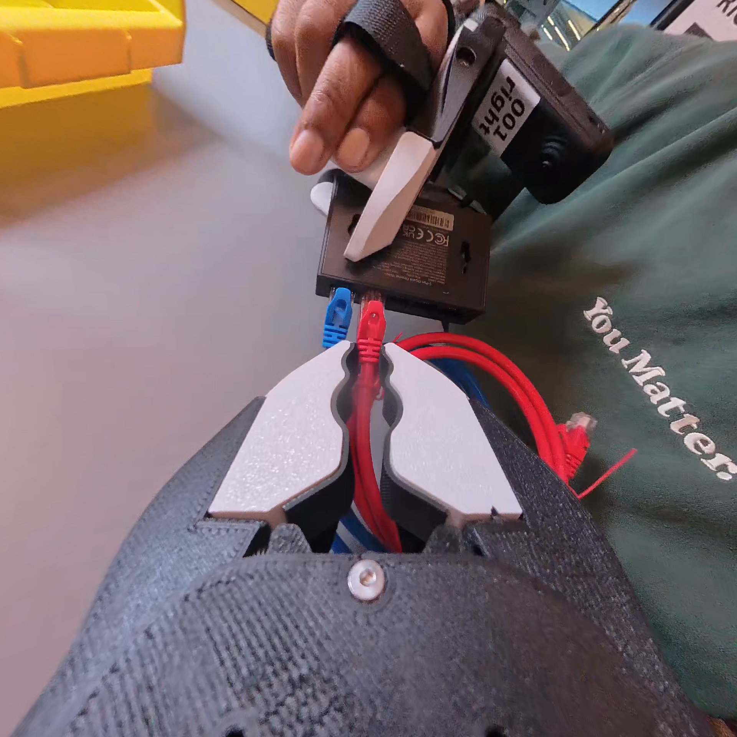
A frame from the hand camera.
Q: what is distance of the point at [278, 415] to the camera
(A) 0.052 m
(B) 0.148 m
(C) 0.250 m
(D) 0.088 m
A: D
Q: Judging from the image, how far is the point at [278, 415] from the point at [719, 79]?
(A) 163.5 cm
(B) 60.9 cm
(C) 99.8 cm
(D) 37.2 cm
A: D
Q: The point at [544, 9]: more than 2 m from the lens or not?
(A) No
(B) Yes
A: B
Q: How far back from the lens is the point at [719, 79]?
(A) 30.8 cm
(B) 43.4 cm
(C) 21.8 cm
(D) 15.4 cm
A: C
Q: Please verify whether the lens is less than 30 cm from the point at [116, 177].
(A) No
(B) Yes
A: B
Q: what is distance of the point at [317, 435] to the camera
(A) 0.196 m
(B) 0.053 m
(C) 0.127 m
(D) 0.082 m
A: D
